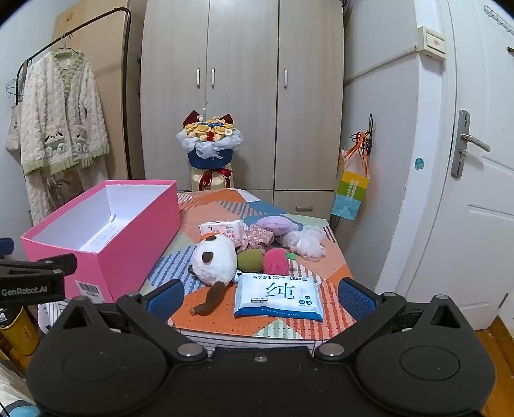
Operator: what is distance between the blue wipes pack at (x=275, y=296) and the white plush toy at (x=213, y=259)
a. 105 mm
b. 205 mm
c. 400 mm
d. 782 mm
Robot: a. 105 mm
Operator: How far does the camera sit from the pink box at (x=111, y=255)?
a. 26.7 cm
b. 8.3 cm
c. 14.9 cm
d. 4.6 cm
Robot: a. 26.7 cm
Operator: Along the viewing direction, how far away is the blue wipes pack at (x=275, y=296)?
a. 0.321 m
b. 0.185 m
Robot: a. 0.321 m
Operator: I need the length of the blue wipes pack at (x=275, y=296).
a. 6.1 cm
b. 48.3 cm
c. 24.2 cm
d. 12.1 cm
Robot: d. 12.1 cm
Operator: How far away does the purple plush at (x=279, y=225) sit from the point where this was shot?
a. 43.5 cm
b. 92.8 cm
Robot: a. 43.5 cm
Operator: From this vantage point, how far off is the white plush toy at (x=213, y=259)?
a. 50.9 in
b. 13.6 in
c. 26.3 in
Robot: b. 13.6 in
